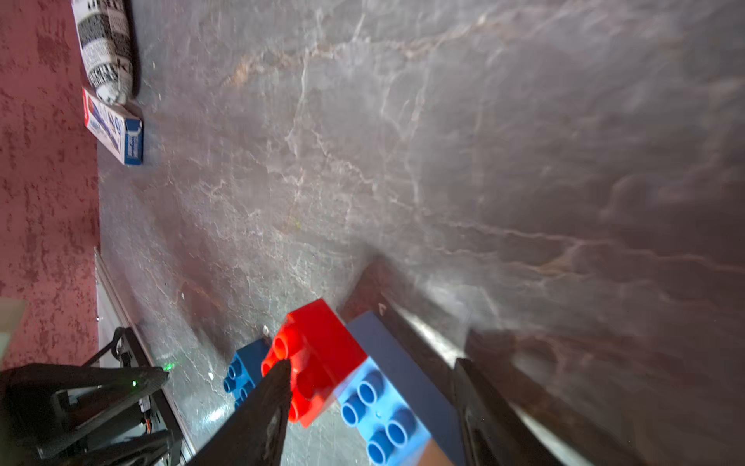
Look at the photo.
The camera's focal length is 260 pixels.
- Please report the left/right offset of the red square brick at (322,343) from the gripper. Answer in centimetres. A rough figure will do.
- It comes to 2 cm to the left.
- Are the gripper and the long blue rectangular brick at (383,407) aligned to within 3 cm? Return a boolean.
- true
